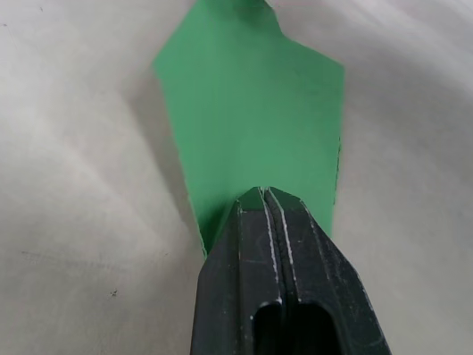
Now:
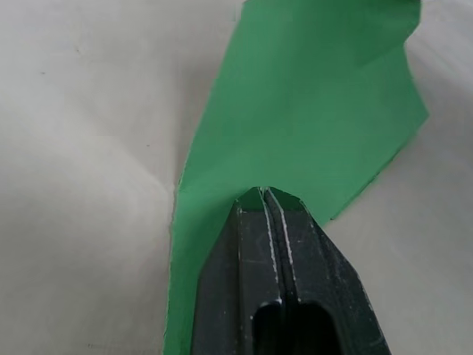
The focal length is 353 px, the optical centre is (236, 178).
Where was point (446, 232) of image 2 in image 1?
[401, 188]
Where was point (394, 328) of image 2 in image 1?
hidden
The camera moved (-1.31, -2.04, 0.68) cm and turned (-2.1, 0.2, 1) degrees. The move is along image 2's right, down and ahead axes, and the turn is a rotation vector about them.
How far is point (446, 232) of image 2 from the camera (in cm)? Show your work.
Same point in image 1: (401, 188)
Lens distortion: small
With the camera's turn undone = (401, 188) rotated by (2.1, -0.2, -1) degrees = (400, 172)
Parallax in y = 172 − 232 = -60 px
Pixels from centre = 172 − 178 = -6 px
Depth = (focal length × move down − pixels from centre × move ahead) ÷ parallax = (353 × (-2.04) − (-6) × 0.68) ÷ (-60) = (-720.12 − (-4.08)) ÷ (-60) = -716.04 ÷ (-60) = 11.9 cm
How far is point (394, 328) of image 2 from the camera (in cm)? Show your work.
Same point in image 1: hidden, so can't triangulate
Depth ≈ 9.4 cm
